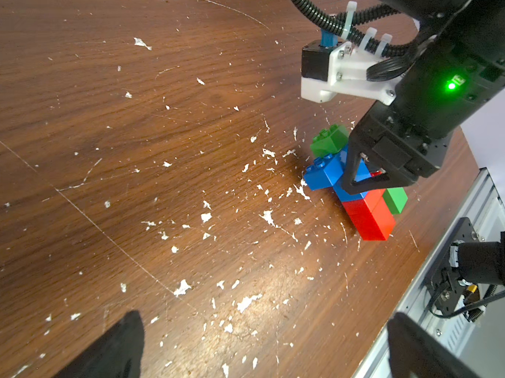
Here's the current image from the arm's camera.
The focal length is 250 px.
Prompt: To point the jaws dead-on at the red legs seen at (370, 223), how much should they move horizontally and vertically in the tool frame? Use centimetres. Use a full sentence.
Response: In gripper coordinates, pointing the fingers straight at the red legs seen at (370, 223) calls for a shift of 13.1 centimetres to the right and 10.4 centimetres down.

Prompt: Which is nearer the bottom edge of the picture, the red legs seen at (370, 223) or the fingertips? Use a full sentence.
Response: The fingertips are closer to the bottom edge than the red legs seen at (370, 223).

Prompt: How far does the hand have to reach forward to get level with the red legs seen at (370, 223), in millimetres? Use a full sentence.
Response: The approach-axis offset between the TCP and the red legs seen at (370, 223) is 176 millimetres.

